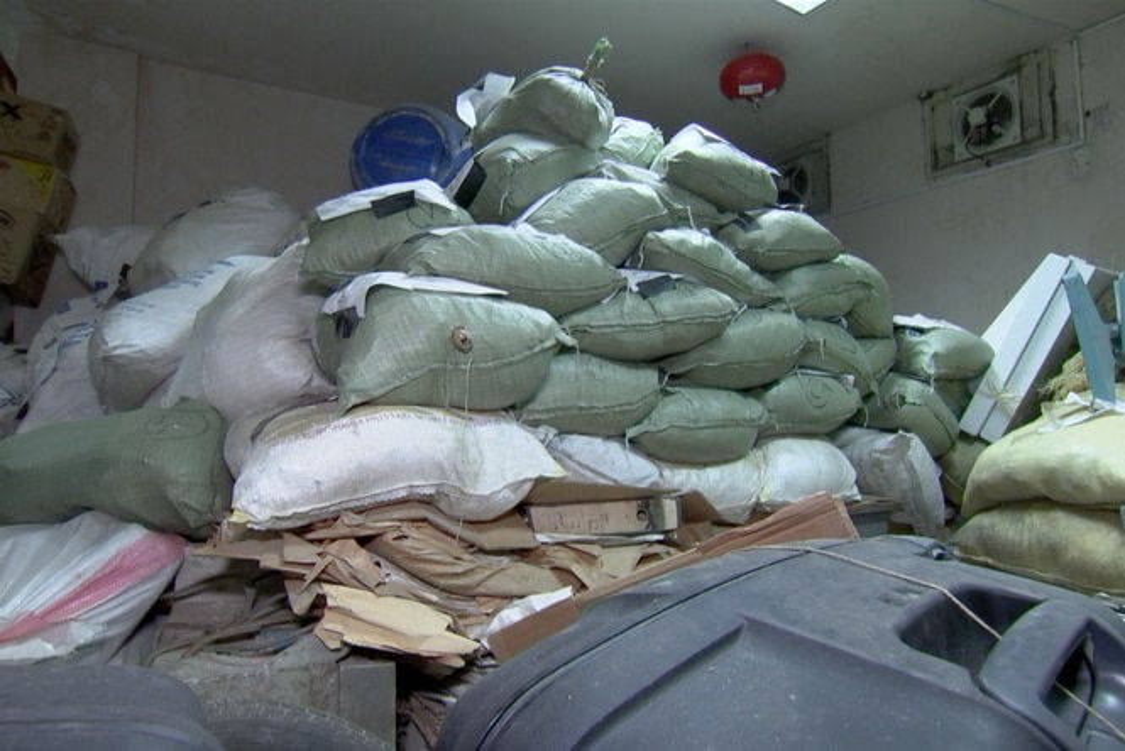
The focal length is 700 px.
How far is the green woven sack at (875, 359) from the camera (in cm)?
209.2
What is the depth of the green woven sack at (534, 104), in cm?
160.5
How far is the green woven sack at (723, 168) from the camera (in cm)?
176.8
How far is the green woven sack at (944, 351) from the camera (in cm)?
218.9
